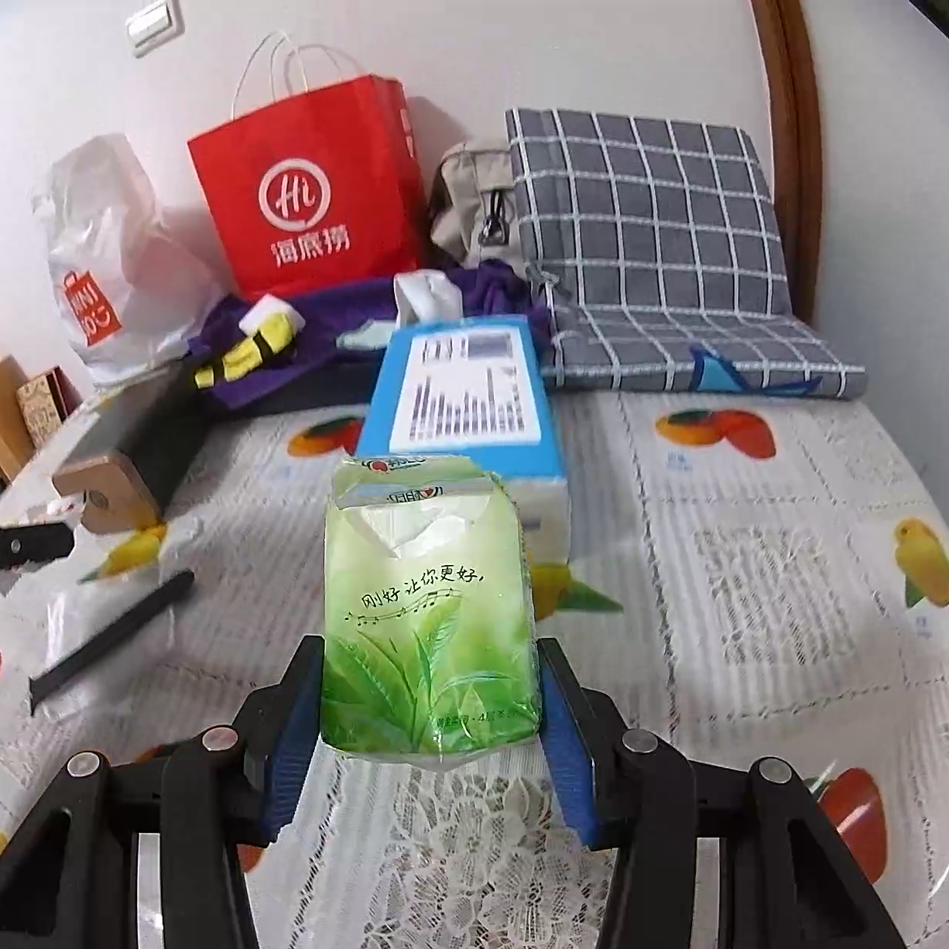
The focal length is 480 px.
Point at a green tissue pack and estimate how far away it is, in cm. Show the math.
Location: (427, 611)
Endpoints: (323, 609), (532, 605)
Apparent span = √((532 − 323)² + (609 − 605)²) = 209 px
Real span ≈ 5.0 cm
Depth = focal length × real span ÷ apparent span = 480 × 5.0 ÷ 209 = 11.5 cm
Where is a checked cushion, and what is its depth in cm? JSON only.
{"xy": [652, 246], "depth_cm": 34.3}
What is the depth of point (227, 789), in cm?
6.5
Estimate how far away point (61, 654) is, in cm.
22.4
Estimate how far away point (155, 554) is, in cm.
27.2
